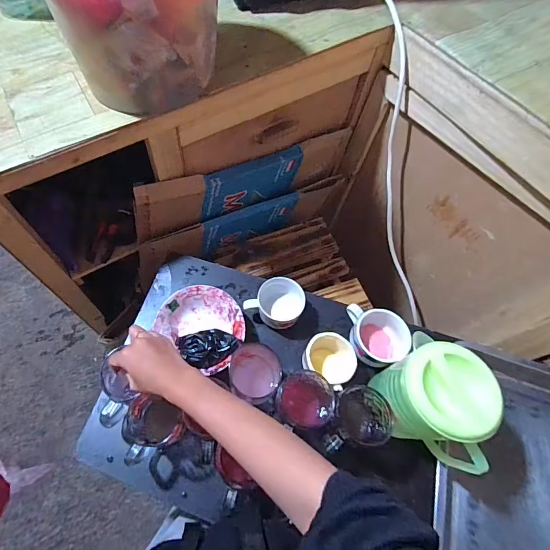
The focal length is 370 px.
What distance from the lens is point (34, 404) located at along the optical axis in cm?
125.5

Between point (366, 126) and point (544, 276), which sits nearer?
point (544, 276)

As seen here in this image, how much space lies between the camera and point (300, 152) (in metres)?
0.800

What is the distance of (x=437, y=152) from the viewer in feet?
2.516

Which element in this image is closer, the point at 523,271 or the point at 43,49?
the point at 43,49

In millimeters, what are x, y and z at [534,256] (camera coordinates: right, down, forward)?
(452, -44, 735)

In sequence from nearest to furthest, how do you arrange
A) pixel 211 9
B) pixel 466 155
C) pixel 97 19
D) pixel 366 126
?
pixel 97 19
pixel 211 9
pixel 466 155
pixel 366 126

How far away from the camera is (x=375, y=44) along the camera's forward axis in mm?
688

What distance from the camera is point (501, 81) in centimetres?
61.3

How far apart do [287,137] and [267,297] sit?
0.337m

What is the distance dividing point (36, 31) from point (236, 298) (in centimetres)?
65.9

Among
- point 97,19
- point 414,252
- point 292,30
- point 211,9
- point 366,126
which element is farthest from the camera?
point 414,252

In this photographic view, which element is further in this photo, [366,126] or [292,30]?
[366,126]

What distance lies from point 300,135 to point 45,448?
4.260 ft

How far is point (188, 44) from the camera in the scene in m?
0.446

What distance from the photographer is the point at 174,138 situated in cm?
58.1

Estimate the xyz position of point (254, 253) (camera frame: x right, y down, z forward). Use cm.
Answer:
(-5.6, -5.9, 90.1)

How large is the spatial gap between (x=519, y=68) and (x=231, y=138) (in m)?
0.488

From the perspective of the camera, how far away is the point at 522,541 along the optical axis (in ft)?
2.156

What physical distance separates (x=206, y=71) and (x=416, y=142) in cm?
48.1

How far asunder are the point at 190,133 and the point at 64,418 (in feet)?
3.827

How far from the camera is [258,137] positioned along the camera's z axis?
2.333 ft

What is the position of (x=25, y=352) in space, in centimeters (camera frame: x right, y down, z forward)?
(-93.7, 28.5, 129.3)
